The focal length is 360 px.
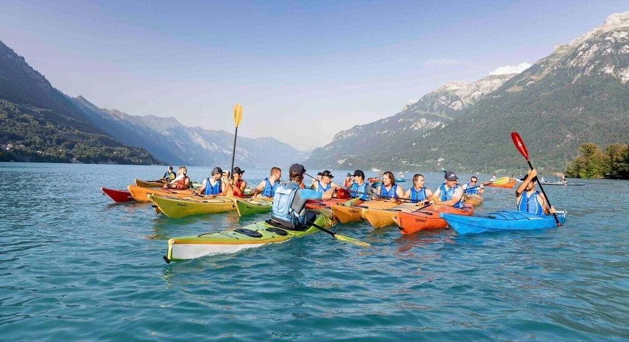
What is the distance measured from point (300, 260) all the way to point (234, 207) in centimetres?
1056

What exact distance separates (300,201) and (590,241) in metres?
11.0

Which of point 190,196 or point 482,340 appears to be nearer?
point 482,340

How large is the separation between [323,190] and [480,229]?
8028 mm

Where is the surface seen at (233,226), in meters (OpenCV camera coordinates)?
(-3.43, 2.35, 15.09)

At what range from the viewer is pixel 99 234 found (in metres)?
12.4

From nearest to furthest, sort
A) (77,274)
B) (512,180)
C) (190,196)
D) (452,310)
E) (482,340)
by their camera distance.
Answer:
(482,340)
(452,310)
(77,274)
(190,196)
(512,180)

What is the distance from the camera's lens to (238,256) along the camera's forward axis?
9.35 metres

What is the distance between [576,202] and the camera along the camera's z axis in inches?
1175

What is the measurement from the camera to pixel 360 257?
10172 millimetres

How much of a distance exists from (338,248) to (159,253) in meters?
5.26

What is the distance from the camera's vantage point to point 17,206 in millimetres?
18625

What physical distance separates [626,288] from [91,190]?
3594 cm

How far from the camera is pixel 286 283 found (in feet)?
24.9

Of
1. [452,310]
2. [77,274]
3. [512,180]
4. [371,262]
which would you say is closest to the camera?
[452,310]

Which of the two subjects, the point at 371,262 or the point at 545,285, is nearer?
the point at 545,285

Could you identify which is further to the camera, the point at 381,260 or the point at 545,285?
the point at 381,260

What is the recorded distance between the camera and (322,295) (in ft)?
22.7

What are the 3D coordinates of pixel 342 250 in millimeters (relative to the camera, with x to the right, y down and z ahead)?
(875, 2461, 11047)

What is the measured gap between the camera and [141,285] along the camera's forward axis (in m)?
7.12

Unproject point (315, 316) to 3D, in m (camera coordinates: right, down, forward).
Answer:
(0.01, 2.41, 5.91)

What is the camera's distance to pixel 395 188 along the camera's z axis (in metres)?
18.0

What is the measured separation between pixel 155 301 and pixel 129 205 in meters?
17.1
